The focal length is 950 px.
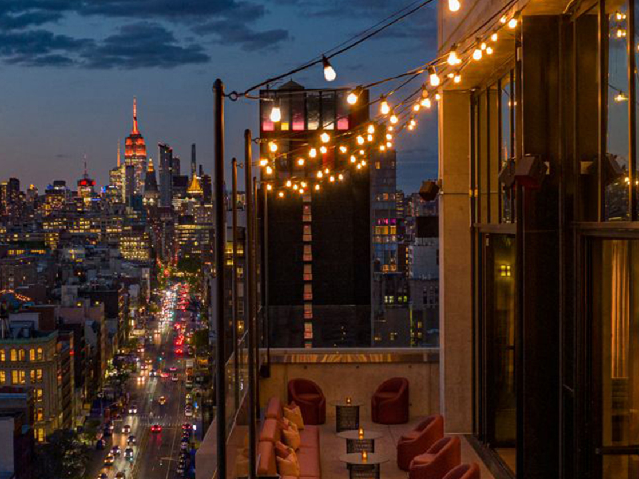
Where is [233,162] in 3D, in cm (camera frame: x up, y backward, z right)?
(77, -943, -85)

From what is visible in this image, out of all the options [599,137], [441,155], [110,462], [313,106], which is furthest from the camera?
[110,462]

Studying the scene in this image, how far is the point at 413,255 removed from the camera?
16970mm

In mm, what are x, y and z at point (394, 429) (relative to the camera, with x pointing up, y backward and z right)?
(-2457, -12223, 968)

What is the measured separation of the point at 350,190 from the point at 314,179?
31.6 m

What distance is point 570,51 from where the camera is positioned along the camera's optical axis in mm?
7190

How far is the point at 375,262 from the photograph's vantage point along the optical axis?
44.2m

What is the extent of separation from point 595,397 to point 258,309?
20.2 ft

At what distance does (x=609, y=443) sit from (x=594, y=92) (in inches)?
97.4

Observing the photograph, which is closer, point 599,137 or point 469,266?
point 599,137

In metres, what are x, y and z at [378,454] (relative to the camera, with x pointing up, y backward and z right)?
(-2.17, -9.53, 0.59)

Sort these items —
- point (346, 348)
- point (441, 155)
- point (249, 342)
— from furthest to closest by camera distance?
point (346, 348)
point (441, 155)
point (249, 342)

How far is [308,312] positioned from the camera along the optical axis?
13198mm

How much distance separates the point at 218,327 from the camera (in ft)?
18.1

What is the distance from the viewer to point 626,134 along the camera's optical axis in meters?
5.88

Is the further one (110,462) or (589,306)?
(110,462)

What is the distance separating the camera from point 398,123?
11.7 meters

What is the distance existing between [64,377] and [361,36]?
7162cm

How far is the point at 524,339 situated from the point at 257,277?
549 cm

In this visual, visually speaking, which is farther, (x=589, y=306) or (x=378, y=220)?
(x=378, y=220)

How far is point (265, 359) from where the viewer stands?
13.1 m

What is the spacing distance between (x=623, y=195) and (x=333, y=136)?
13.9ft

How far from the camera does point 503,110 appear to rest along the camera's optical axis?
9728mm
